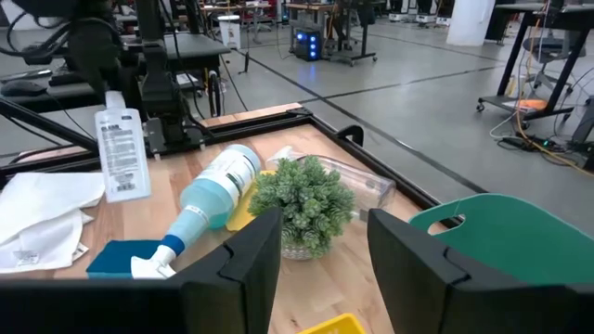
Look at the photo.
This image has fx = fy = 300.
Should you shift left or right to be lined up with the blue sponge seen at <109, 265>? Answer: left
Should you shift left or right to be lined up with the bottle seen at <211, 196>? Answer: left
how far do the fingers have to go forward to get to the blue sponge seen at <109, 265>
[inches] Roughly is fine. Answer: 10
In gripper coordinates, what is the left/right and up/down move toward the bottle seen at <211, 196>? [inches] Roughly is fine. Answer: left 6 and down 6
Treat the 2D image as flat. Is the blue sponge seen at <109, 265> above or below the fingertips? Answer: below
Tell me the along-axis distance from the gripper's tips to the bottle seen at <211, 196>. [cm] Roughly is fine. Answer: 33
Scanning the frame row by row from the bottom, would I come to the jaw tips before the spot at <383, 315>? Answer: no
